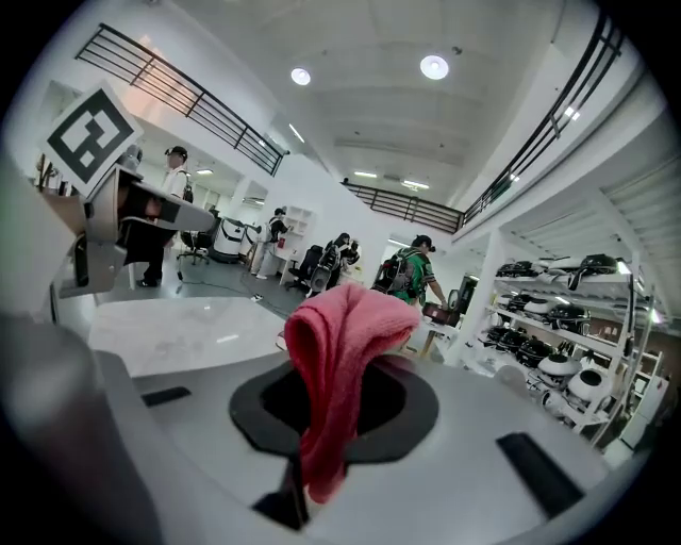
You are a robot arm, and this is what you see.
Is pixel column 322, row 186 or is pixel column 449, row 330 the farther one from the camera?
pixel column 322, row 186
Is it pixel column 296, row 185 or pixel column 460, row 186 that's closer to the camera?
pixel column 296, row 185
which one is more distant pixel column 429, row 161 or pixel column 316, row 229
pixel column 429, row 161
